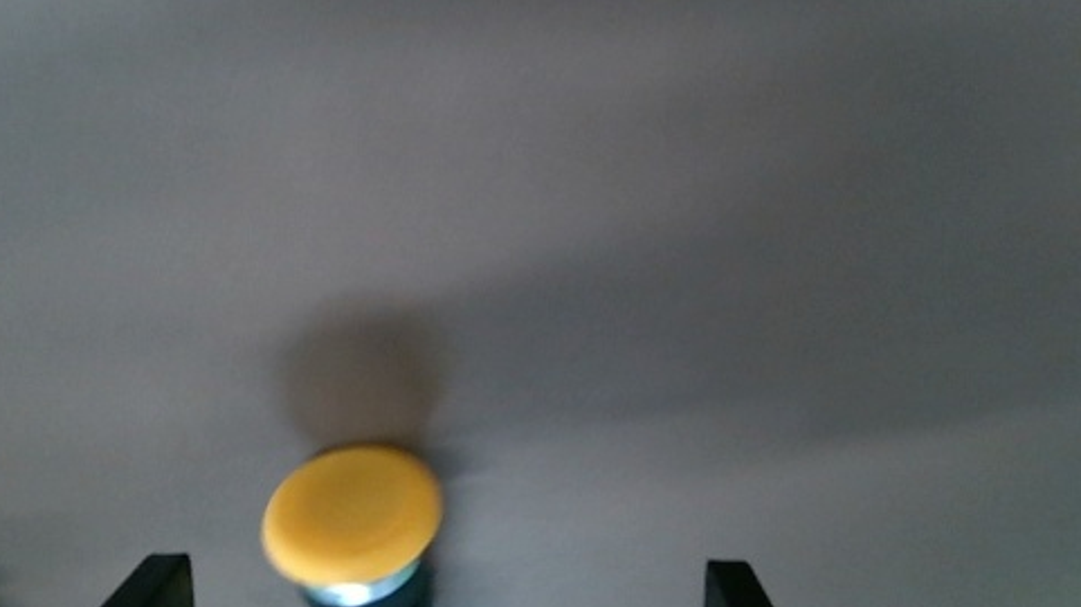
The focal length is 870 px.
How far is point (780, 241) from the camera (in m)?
0.181
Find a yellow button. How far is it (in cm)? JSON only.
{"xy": [353, 515], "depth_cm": 18.5}
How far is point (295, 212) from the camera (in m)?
0.172
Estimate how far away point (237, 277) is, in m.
0.179
